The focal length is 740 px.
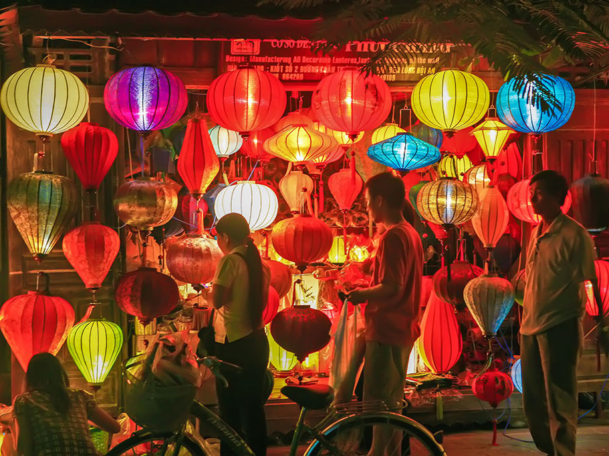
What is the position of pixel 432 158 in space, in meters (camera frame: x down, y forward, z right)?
(-0.57, 6.16, 1.06)

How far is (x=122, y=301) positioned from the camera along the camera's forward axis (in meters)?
5.48

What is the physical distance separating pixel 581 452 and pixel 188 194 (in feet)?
14.0

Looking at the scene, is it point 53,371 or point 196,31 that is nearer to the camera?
point 53,371

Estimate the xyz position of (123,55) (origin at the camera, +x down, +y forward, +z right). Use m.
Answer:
(-1.73, 7.38, -1.81)

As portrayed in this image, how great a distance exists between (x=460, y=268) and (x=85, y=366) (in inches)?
127

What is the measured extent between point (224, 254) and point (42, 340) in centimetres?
144

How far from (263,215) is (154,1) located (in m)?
1.84

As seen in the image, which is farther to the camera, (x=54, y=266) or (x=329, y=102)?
(x=54, y=266)

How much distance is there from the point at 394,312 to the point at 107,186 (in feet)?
11.9

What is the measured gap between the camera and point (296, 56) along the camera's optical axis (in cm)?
671

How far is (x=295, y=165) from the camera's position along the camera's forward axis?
6.36m

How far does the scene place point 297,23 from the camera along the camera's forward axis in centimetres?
537

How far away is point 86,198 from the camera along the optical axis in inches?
286

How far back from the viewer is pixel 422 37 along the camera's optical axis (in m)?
4.29

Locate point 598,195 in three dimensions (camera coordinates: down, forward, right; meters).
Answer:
(-0.27, 6.40, 2.52)

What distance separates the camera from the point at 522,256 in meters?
7.89

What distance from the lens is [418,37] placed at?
4419 millimetres

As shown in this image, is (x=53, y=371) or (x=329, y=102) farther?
(x=329, y=102)

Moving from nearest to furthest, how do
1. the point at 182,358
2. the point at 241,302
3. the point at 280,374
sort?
the point at 182,358
the point at 241,302
the point at 280,374

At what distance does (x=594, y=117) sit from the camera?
7.55m

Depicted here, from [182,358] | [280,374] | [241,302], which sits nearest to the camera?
[182,358]

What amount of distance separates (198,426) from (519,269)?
3725 mm
